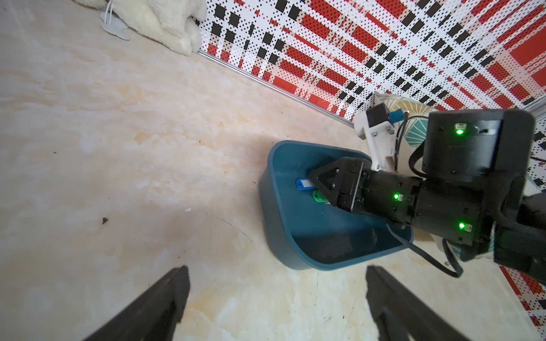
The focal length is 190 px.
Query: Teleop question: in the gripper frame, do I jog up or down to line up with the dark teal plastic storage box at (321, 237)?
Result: down
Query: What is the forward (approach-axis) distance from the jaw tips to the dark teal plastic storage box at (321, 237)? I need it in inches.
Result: 6.2
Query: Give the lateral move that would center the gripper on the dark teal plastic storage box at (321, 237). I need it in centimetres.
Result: right by 7.1
